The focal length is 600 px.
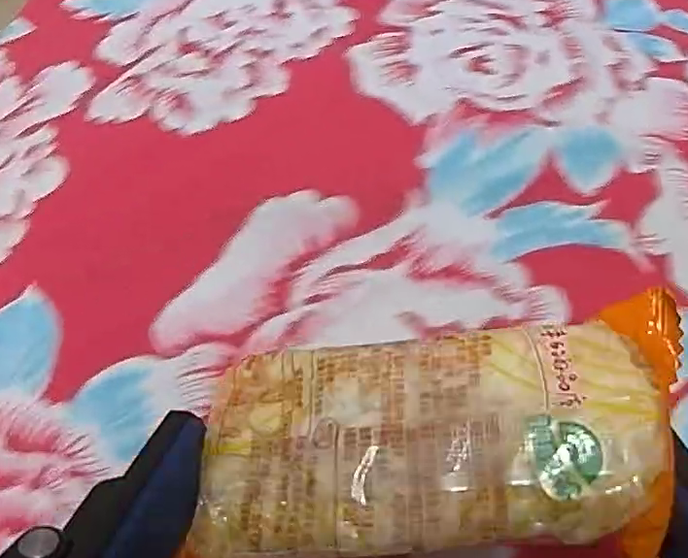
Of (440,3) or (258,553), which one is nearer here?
(258,553)

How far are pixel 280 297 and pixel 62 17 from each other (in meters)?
0.206

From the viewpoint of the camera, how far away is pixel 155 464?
3.84 inches

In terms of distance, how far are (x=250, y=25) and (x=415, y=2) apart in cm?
7.6

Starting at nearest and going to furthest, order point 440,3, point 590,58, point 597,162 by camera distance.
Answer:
point 597,162
point 590,58
point 440,3

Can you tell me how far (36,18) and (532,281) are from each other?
0.896 feet

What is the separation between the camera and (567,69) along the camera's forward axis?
22.3 centimetres

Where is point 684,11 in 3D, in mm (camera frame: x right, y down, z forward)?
(178, -144, 257)

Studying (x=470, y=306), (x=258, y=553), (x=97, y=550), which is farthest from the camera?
(x=470, y=306)

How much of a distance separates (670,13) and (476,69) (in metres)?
0.132

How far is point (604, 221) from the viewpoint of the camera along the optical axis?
0.181 m

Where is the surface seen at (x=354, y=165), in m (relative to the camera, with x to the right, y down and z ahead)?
(0.003, -0.038, 0.196)

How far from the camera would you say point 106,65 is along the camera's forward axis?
0.765 feet

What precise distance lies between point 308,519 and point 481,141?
0.483 feet

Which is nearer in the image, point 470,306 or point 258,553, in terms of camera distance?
point 258,553

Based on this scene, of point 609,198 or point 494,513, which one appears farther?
point 609,198

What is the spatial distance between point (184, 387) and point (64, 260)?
63 mm

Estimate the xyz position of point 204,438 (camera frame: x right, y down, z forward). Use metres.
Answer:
(-0.028, 0.031, 0.114)

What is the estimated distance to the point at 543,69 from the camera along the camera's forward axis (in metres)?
0.224

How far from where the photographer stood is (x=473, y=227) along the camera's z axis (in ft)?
0.592

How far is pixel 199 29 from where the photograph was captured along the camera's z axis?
24.3 cm

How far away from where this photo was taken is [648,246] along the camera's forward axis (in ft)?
0.574

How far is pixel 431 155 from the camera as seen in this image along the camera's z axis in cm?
19.7
